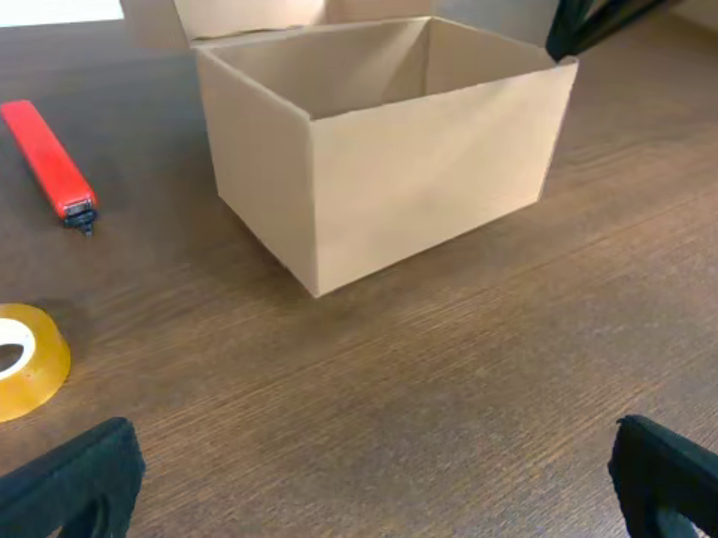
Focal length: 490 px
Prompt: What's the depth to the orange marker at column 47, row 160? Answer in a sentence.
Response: The orange marker at column 47, row 160 lies at roughly 30 cm from the camera.

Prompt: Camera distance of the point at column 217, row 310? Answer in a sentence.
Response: The point at column 217, row 310 has a depth from the camera of 28 cm.

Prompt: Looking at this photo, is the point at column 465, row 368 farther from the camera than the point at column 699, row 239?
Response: no

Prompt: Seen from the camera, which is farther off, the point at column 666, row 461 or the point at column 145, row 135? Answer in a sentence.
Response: Checking the point at column 666, row 461 against the point at column 145, row 135, the farther from the camera turns out to be the point at column 145, row 135.

